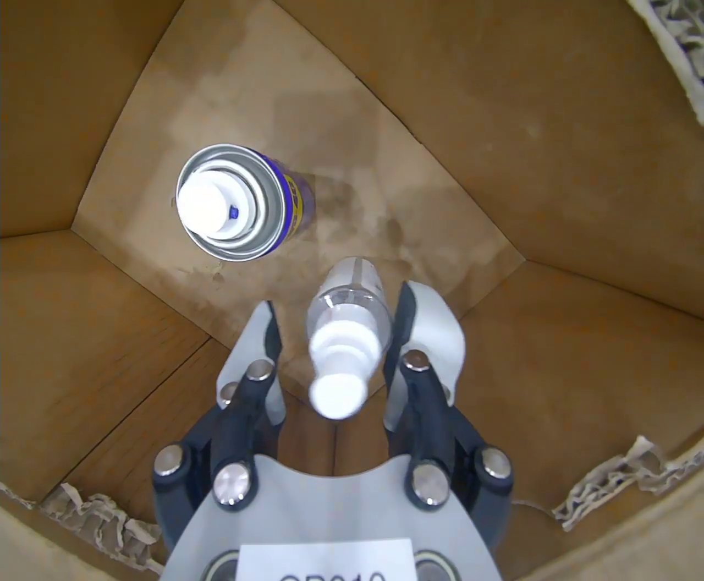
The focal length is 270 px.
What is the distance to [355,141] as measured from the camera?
17.0 cm

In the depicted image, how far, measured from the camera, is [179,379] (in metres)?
0.176

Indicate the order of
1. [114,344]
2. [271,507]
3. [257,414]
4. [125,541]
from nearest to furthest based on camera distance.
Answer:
[271,507] < [257,414] < [125,541] < [114,344]

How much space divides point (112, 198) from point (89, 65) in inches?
3.54

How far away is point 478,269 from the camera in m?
0.196

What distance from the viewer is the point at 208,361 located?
202mm

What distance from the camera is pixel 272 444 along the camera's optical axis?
0.270 feet

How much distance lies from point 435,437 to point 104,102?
0.804ft

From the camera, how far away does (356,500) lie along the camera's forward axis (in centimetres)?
5.6

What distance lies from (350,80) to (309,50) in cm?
3.0

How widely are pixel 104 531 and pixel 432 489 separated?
139 mm

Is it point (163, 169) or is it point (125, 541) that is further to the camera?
point (163, 169)

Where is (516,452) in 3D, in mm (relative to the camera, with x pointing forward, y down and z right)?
(119, 73, 79)

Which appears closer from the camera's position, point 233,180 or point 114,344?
point 233,180

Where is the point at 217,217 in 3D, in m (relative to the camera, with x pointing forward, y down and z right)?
(0.084, -0.024, -0.041)

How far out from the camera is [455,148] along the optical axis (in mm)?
137

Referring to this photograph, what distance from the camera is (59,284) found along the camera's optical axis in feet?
0.529

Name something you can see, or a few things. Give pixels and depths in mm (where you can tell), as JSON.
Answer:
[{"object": "spray can", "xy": [227, 209], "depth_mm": 83}, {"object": "small clear bottle", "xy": [347, 324]}]
